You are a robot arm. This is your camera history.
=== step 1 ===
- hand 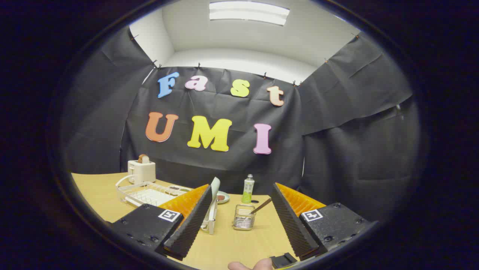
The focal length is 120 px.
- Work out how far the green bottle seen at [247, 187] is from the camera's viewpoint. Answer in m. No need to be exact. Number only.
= 0.65
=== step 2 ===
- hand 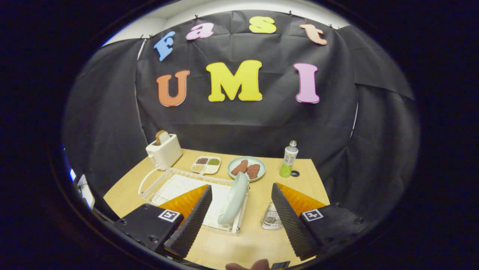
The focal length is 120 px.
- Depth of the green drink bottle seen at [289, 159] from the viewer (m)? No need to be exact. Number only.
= 0.52
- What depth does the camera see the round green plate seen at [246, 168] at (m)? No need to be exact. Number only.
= 0.64
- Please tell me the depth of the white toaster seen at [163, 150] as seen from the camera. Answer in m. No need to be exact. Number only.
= 0.57
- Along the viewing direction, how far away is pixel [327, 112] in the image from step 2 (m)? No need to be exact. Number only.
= 0.66
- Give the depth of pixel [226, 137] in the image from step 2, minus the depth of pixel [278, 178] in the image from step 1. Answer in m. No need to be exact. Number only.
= -0.14
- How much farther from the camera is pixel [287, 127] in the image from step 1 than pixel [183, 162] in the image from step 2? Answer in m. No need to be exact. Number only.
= 0.41
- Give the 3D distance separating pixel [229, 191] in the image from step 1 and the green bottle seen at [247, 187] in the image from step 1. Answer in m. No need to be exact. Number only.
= 0.34
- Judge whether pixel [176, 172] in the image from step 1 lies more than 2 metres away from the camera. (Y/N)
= N.
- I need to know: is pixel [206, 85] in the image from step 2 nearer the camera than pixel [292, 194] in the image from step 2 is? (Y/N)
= N.
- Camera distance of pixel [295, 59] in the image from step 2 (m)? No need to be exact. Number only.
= 0.54
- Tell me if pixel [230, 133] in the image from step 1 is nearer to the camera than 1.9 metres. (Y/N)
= Y.
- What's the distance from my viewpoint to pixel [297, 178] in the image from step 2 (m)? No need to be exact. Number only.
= 0.54
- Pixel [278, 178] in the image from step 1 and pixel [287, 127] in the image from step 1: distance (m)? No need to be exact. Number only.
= 0.56
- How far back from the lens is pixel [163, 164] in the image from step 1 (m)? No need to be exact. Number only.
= 0.85
